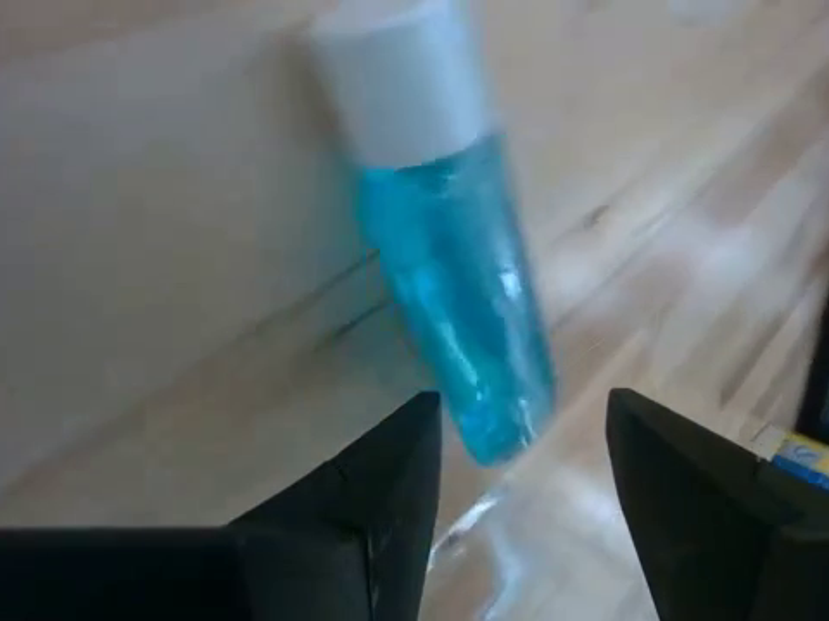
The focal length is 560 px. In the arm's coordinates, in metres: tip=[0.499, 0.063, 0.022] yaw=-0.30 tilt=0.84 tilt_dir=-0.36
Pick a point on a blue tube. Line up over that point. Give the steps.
Blue tube: pixel (448, 311)
Going straight down, the gripper lands at: (504, 400)
Gap right in the image: about -0.009 m
Gap up in the image: about 0.021 m
Image right, in the arm's axes = (cos(yaw), sin(yaw)) = (cos(-0.30), sin(-0.30)) = (0.955, -0.296)
Image up, in the arm's axes = (-sin(yaw), cos(yaw)) = (0.296, 0.955)
Move = gap right * image right + gap up * image up = -0.009 * (0.955, -0.296) + 0.021 * (0.296, 0.955) = (-0.002, 0.023) m
Goal = tip + move = (0.499, 0.063) + (-0.002, 0.023) = (0.497, 0.086) m
Length of the move = sqrt((-0.002)^2 + 0.023^2) = 0.023 m
Lined up already (within 0.02 m)? 0.023 >= 0.02, so no
